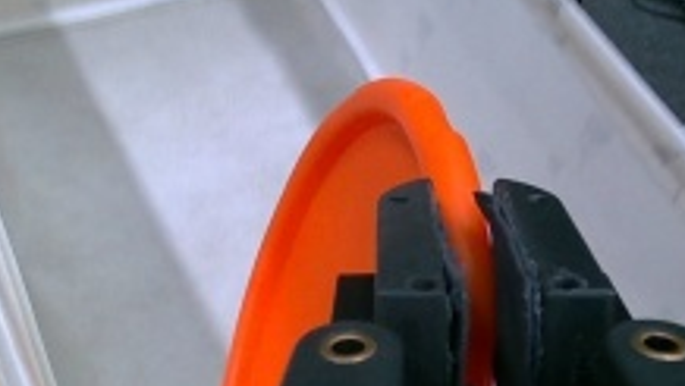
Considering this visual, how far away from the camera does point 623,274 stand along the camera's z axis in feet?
1.188

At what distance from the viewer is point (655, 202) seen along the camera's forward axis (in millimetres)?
328

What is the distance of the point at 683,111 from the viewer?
1580 mm

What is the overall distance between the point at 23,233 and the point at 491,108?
11.07 inches

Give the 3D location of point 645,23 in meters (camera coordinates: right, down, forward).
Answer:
(0.790, -0.442, 1.704)

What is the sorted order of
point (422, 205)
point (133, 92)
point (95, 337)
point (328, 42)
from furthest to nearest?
point (328, 42) > point (133, 92) > point (95, 337) > point (422, 205)

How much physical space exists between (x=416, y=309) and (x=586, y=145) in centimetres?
30.5

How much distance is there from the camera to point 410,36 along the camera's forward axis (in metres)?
0.458

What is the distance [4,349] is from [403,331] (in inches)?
5.97

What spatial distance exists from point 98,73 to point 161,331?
0.598 feet

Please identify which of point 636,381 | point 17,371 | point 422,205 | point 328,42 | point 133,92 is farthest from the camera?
point 328,42

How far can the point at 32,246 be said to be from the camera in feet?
1.320

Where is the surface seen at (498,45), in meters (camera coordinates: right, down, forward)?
(0.091, -0.086, 0.388)

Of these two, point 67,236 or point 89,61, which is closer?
point 67,236

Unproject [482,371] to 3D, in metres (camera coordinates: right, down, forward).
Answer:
(0.019, 0.025, 0.093)

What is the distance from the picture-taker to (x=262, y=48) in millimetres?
502

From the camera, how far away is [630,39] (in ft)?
5.470

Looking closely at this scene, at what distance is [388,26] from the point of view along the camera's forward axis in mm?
479

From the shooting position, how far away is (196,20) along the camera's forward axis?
50.4 cm

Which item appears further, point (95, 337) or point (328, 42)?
point (328, 42)

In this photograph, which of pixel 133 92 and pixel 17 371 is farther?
pixel 133 92

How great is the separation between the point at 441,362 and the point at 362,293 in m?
0.018

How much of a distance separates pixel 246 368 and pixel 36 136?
26.4 centimetres
